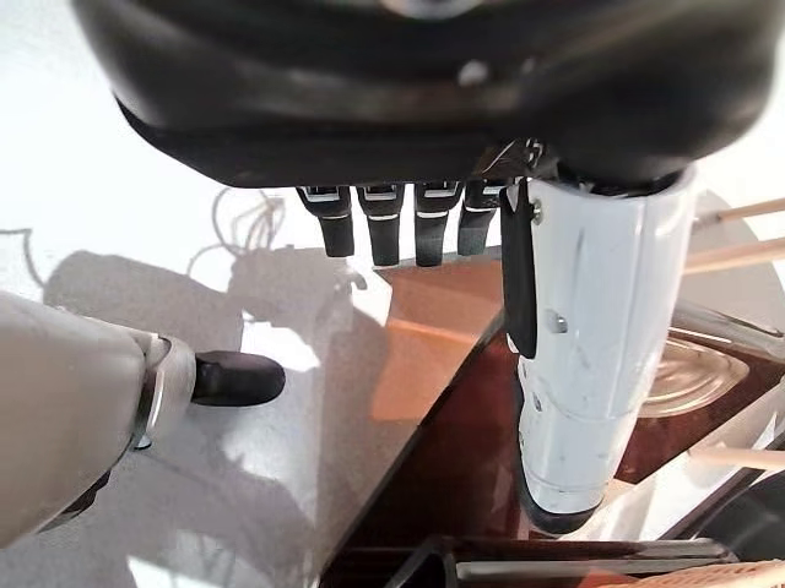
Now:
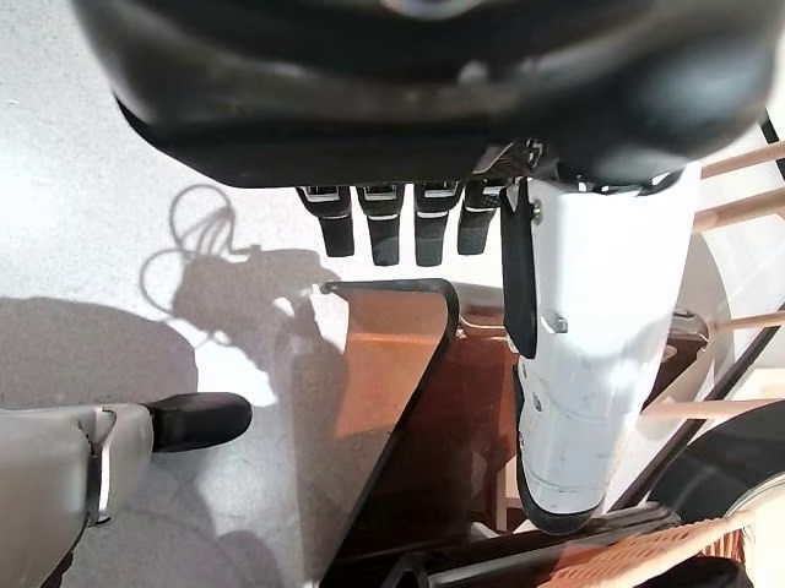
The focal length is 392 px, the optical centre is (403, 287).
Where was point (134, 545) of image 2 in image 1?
[156, 491]
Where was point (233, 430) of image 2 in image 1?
[265, 394]
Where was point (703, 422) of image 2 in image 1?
[761, 472]
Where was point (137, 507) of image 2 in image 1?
[164, 455]
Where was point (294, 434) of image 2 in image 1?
[323, 410]
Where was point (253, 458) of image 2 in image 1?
[280, 426]
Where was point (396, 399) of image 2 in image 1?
[428, 393]
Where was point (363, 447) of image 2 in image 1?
[389, 436]
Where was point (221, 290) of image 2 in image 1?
[271, 257]
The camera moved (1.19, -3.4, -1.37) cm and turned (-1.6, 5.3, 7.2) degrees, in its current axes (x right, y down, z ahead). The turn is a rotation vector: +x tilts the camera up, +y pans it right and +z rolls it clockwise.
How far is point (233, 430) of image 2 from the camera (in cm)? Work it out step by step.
In image 1: (265, 394)
Lens distortion: small
Without the rotation = (265, 394) rotated by (1.6, -5.3, -7.2) degrees = (239, 405)
Disparity in y = 405 - 430 = -25 px
Pixels from centre = 405 - 287 = 118 px
Depth = (focal length × move down - pixels from centre × move ahead) / disparity = (392 × (-3.4) - 118 × (-1.37)) / (-25) = (-1332.8 - (-161.66)) / (-25) = -1171.14 / (-25) = 46.8 cm
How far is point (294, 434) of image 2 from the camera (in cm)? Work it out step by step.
In image 1: (323, 410)
Lens distortion: small
Without the rotation = (323, 410) rotated by (1.6, -5.3, -7.2) degrees = (301, 412)
Disparity in y = 412 - 434 = -22 px
Pixels from centre = 412 - 287 = 125 px
Depth = (focal length × move down - pixels from centre × move ahead) / disparity = (392 × (-3.4) - 125 × (-1.37)) / (-22) = (-1332.8 - (-171.25)) / (-22) = -1161.55 / (-22) = 52.8 cm
